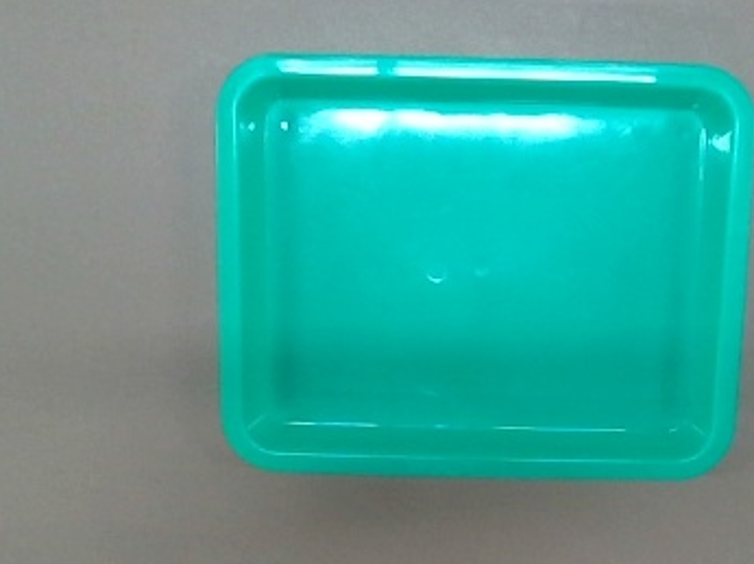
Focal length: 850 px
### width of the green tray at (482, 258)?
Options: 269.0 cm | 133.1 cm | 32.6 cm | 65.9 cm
32.6 cm

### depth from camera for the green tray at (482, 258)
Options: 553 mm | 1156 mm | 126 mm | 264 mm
553 mm

